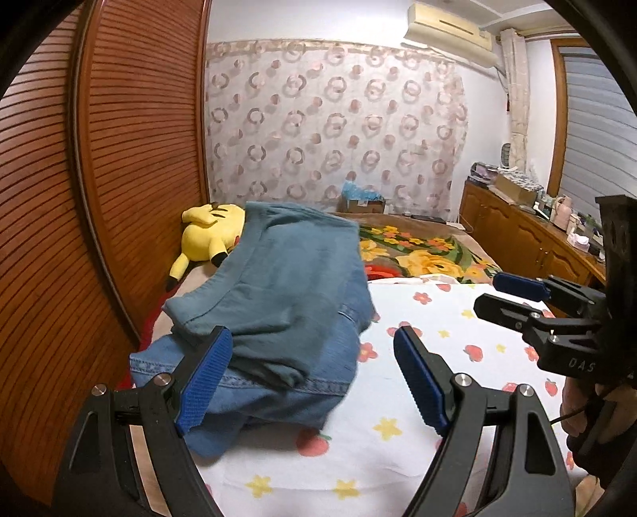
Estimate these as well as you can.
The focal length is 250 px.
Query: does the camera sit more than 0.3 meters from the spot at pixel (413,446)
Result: No.
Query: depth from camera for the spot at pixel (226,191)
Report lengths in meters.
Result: 2.0 meters.
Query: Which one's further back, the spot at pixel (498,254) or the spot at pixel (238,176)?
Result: The spot at pixel (238,176).
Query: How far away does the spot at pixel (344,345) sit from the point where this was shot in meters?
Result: 0.2 meters.
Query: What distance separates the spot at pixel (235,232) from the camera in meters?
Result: 0.9 meters.
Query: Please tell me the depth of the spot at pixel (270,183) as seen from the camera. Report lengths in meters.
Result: 1.9 meters.
